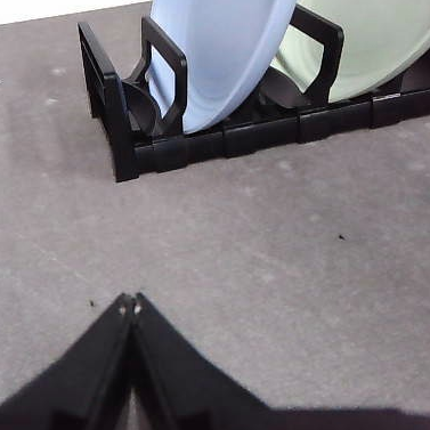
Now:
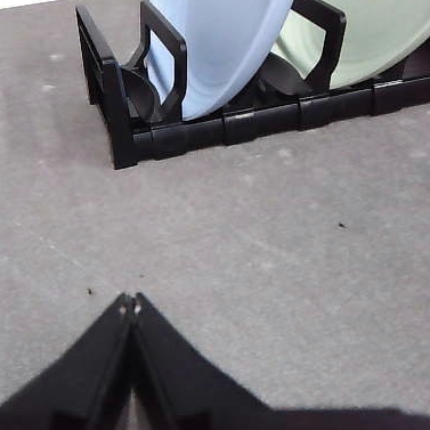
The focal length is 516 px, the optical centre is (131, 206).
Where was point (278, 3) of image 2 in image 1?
[278, 18]
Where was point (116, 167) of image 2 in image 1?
[118, 179]
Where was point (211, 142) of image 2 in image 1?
[212, 154]
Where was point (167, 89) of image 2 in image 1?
[167, 103]
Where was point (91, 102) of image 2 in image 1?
[93, 115]
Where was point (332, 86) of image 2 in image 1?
[331, 99]
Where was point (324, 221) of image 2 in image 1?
[324, 233]
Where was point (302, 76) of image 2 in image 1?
[302, 90]
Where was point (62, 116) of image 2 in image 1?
[64, 130]
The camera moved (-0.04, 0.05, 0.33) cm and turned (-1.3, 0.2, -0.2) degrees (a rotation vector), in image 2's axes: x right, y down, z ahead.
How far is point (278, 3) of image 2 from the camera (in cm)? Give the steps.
Match in image 1: (278, 18)
Lens distortion: small
With the camera's turn undone = (278, 18) rotated by (1.3, -0.2, 0.2) degrees = (278, 5)
Disparity in y = 5 - 3 = 2 px, too small to triangulate
Depth by eye ≈ 28.5 cm
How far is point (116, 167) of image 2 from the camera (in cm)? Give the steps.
Match in image 1: (118, 179)
Lens distortion: small
With the camera's turn undone = (118, 179) rotated by (1.3, -0.2, 0.2) degrees = (116, 167)
Disparity in x = 116 - 116 = 0 px, too small to triangulate
Depth by eye ≈ 35.7 cm
